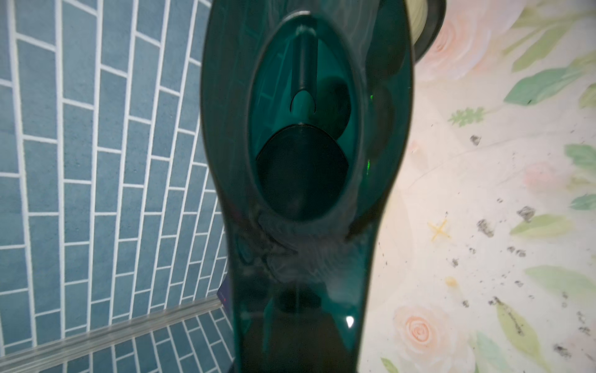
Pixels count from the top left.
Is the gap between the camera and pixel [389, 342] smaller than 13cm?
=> no
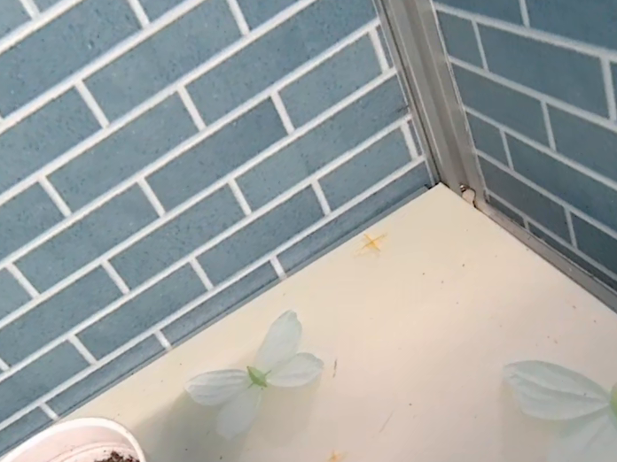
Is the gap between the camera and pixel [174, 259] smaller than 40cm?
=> no
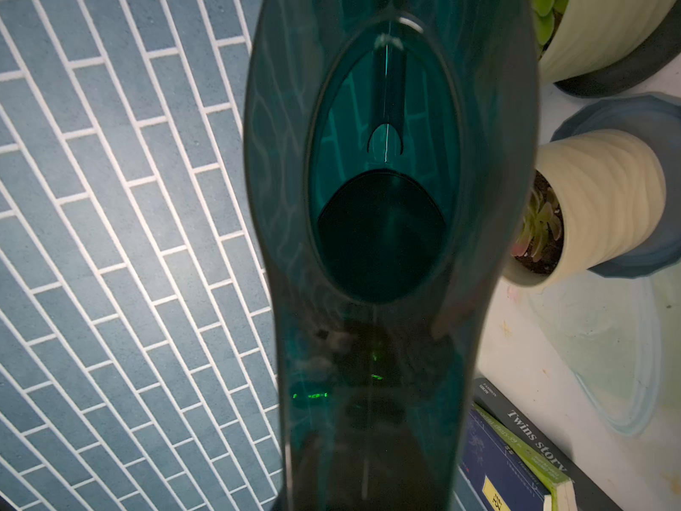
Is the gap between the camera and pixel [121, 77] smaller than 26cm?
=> no
